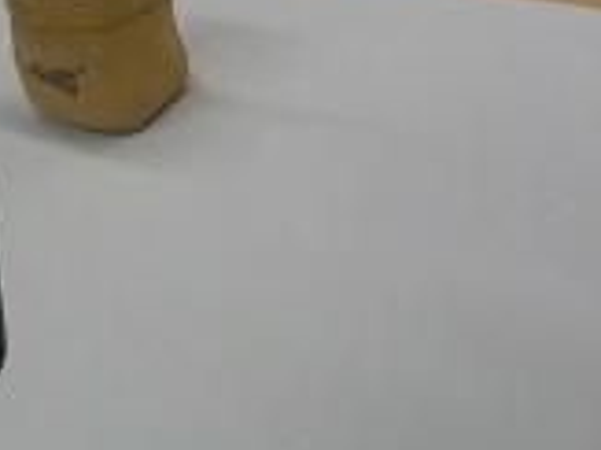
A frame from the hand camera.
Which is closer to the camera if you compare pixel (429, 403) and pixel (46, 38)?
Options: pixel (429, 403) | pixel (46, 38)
pixel (429, 403)
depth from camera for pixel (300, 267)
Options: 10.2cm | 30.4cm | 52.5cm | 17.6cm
30.4cm
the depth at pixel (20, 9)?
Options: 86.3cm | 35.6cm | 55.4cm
35.6cm
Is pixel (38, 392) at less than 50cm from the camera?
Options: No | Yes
Yes
